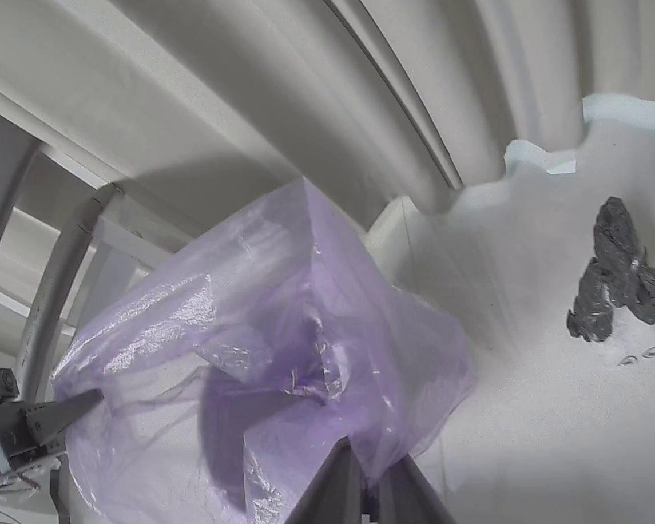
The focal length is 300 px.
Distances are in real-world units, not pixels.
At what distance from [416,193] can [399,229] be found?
0.12 meters

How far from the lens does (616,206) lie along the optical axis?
0.641ft

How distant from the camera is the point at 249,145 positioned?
465 millimetres

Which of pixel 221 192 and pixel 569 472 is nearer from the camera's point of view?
pixel 569 472

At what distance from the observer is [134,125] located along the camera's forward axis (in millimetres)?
420

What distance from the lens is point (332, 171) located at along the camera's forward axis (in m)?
0.49

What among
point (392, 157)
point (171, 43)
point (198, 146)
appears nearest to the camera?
point (171, 43)

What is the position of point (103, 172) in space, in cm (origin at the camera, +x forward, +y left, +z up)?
(47.9, 42.0, 17.0)

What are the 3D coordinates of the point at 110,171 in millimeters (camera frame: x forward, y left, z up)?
(474, 399, 169)

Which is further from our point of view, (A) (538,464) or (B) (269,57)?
(B) (269,57)

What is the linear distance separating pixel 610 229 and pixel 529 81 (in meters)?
0.26

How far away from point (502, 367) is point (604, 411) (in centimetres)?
14.7

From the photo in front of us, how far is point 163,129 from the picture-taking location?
0.45 meters

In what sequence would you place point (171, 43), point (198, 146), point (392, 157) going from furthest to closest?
point (198, 146) → point (392, 157) → point (171, 43)

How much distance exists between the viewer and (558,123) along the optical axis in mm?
353

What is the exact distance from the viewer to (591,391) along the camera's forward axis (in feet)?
0.83

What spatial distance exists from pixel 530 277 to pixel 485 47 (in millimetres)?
337

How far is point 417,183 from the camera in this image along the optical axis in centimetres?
45.1

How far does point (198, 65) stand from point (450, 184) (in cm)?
42.3

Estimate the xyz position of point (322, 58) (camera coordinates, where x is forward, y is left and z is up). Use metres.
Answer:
(0.301, 0.011, 0.230)

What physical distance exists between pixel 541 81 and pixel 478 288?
322mm

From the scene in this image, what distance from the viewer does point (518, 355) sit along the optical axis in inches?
13.27
